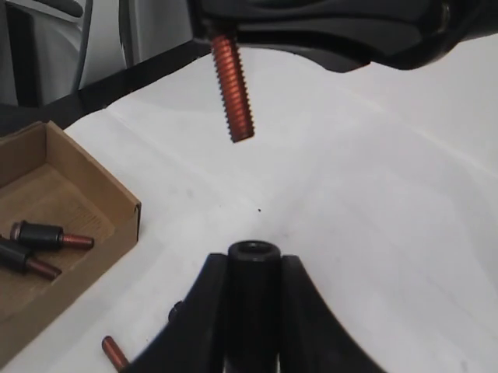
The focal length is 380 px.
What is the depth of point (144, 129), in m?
0.49
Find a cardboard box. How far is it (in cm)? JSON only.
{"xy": [52, 183], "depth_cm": 39.6}
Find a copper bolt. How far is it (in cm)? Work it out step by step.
Location: (226, 50)
Edge pixels: (221, 34), (244, 138)
Size in pixels = √((244 - 221)² + (138 - 34)²) = 107 px
True size ≈ 3.2 cm
Depth = focal length × true size / size in pixels = 380 × 3.2 / 107 = 11.4 cm
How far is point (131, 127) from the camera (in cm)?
49.3
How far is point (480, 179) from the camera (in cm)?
53.2
